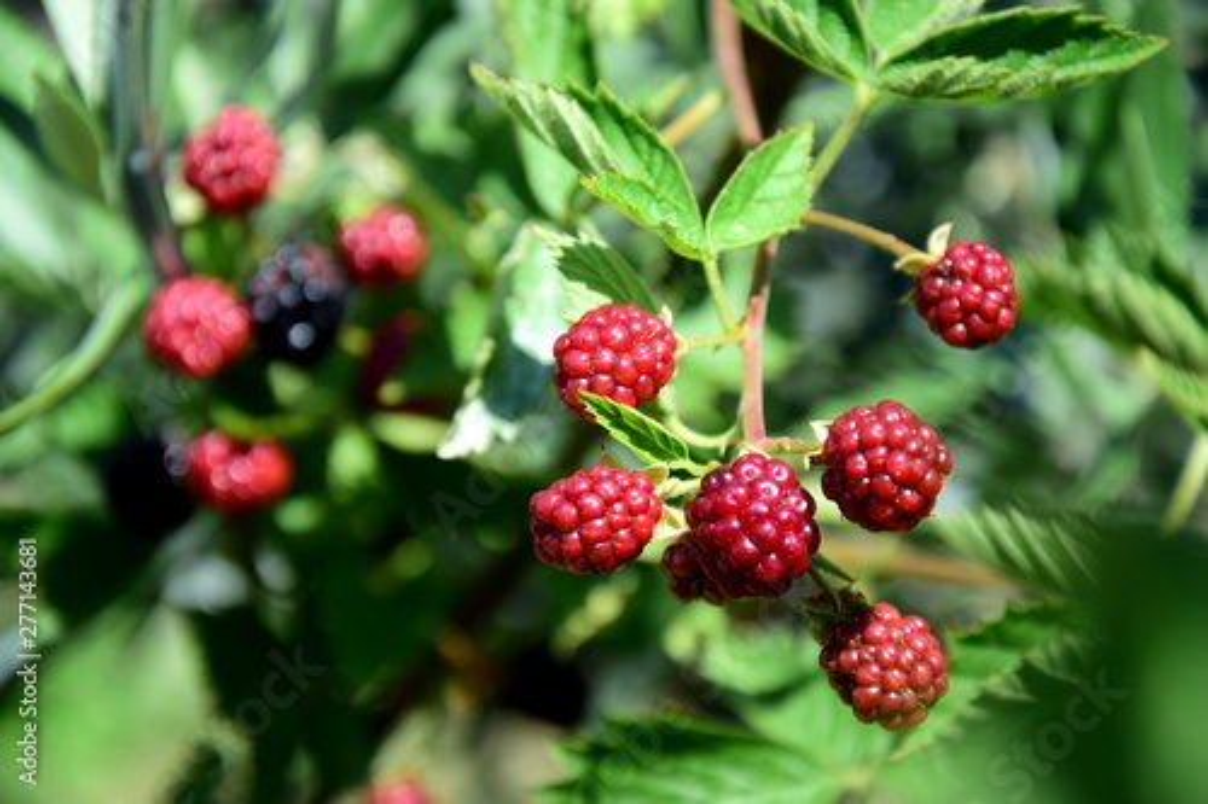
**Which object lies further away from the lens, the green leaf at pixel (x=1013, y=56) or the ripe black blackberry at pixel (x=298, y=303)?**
the ripe black blackberry

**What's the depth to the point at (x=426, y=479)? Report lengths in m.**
approximately 0.330 m

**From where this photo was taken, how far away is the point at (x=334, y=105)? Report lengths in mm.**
approximately 337 mm

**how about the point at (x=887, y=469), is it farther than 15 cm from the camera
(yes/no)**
yes

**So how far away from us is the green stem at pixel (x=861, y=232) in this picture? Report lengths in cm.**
approximately 22.6 cm

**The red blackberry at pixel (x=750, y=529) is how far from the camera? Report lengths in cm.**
approximately 20.2 cm

